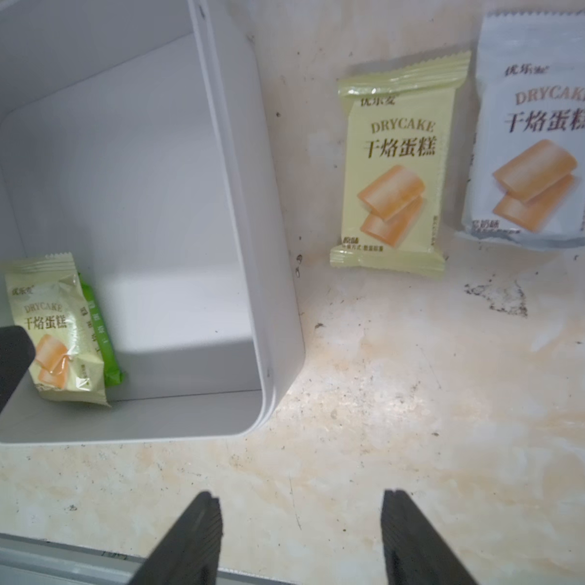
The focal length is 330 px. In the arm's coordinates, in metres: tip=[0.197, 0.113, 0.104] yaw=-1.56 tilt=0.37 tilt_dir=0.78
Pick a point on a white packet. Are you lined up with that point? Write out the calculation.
White packet: pixel (551, 57)
Where the gripper would land: (349, 368)
Gap right in the image ≈ 0.075 m
Gap up in the image ≈ 0.132 m
Image right, in the arm's axes = (cos(yaw), sin(yaw)) = (cos(-1.56), sin(-1.56)) = (0.011, -1.000)
Image up, in the arm's axes = (-sin(yaw), cos(yaw)) = (1.000, 0.011)
Move = gap right × image right + gap up × image up = 0.075 × (0.011, -1.000) + 0.132 × (1.000, 0.011) = (0.133, -0.074) m
New position = tip + move = (0.197, 0.113) + (0.133, -0.074) = (0.330, 0.039) m
Distance to move = √(0.133² + (-0.074)²) = 0.152 m
Lined up (within 0.02 m)? 0.152 ≥ 0.02, so no
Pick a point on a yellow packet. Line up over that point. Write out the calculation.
Yellow packet: pixel (399, 104)
Where the gripper would land: (349, 368)
Gap right in the image ≈ 0.019 m
Gap up in the image ≈ 0.120 m
Image right, in the arm's axes = (cos(yaw), sin(yaw)) = (cos(-1.56), sin(-1.56)) = (0.011, -1.000)
Image up, in the arm's axes = (-sin(yaw), cos(yaw)) = (1.000, 0.011)
Move = gap right × image right + gap up × image up = 0.019 × (0.011, -1.000) + 0.120 × (1.000, 0.011) = (0.120, -0.018) m
New position = tip + move = (0.197, 0.113) + (0.120, -0.018) = (0.317, 0.095) m
Distance to move = √(0.120² + (-0.018)²) = 0.121 m
Already lined up (within 0.02 m)? 0.121 ≥ 0.02, so no
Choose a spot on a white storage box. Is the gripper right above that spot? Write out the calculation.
White storage box: pixel (73, 126)
Where the gripper would land: (349, 368)
Gap right in the image ≈ -0.166 m
Gap up in the image ≈ 0.126 m
Image right, in the arm's axes = (cos(yaw), sin(yaw)) = (cos(-1.56), sin(-1.56)) = (0.011, -1.000)
Image up, in the arm's axes = (-sin(yaw), cos(yaw)) = (1.000, 0.011)
Move = gap right × image right + gap up × image up = -0.166 × (0.011, -1.000) + 0.126 × (1.000, 0.011) = (0.124, 0.167) m
New position = tip + move = (0.197, 0.113) + (0.124, 0.167) = (0.321, 0.280) m
Distance to move = √(0.124² + 0.167²) = 0.208 m
Lined up (within 0.02 m)? 0.208 ≥ 0.02, so no
